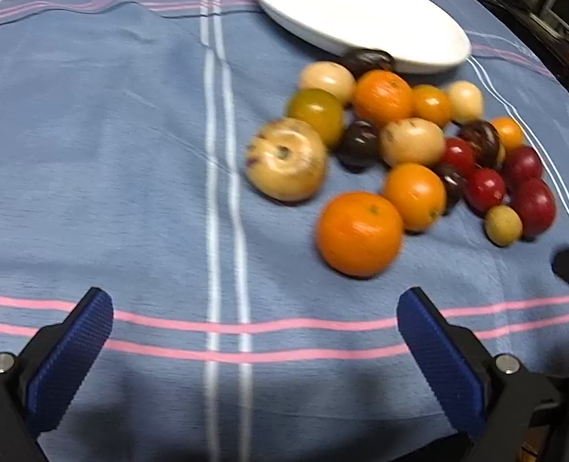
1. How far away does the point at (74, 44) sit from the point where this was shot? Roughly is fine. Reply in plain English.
The camera is separated from the point at (74, 44) by 0.24m.
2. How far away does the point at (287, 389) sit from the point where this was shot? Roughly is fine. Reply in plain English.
The camera is separated from the point at (287, 389) by 0.13m.
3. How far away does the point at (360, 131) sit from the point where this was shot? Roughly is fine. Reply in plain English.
The camera is separated from the point at (360, 131) by 0.21m.
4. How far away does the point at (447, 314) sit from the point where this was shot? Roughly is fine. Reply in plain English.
The camera is separated from the point at (447, 314) by 0.16m.
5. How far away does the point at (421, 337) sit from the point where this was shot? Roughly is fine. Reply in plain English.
The camera is separated from the point at (421, 337) by 0.10m.
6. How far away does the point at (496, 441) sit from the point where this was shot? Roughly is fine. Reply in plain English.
The camera is separated from the point at (496, 441) by 0.05m.
